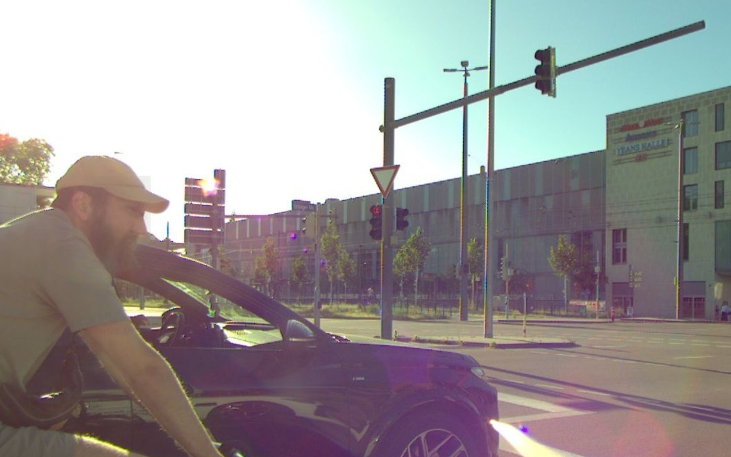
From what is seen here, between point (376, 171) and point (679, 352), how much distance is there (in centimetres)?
815

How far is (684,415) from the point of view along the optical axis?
25.4ft

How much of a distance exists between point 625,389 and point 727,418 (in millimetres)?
2002

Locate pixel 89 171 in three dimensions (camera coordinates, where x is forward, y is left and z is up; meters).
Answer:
(1.69, 0.68, 0.13)

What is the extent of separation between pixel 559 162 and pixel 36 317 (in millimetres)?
82196

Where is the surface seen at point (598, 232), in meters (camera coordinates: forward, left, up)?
(75.87, -25.69, -0.47)

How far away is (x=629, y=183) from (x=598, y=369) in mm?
65552

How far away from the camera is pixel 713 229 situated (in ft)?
214

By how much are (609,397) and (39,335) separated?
8418 mm

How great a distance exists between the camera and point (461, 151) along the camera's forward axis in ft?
136

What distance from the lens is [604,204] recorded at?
245ft

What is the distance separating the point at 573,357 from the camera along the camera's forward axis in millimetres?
13838

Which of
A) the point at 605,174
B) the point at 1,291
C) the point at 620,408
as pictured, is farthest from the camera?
the point at 605,174

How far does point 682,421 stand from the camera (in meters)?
7.39

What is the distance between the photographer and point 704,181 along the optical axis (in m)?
66.3

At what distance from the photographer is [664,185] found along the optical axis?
69.5 meters

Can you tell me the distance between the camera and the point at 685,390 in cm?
966

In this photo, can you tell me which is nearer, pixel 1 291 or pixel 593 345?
pixel 1 291

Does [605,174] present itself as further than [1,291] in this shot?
Yes

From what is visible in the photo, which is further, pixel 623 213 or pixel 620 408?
pixel 623 213

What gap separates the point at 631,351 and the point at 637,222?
197 feet

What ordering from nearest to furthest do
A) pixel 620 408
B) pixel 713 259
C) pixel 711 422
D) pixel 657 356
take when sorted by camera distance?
pixel 711 422 → pixel 620 408 → pixel 657 356 → pixel 713 259

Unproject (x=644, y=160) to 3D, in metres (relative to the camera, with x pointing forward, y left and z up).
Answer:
(71.43, -28.69, 6.66)
